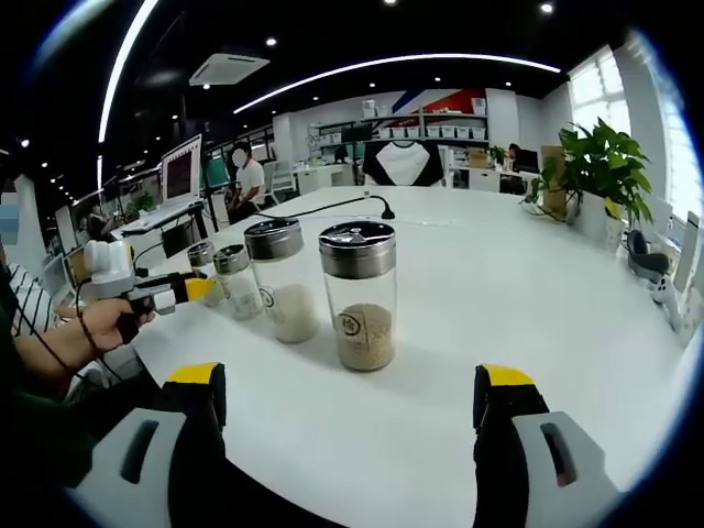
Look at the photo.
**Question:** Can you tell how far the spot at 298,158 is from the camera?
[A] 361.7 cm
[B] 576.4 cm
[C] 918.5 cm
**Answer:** [B]

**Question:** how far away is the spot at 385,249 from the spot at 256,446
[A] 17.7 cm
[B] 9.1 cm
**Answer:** [A]

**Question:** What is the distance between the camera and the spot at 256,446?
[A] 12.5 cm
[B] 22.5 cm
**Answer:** [A]

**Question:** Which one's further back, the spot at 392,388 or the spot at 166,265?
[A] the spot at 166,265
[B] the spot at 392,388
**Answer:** [A]

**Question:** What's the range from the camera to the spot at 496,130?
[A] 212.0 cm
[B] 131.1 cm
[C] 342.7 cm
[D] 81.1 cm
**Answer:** [C]

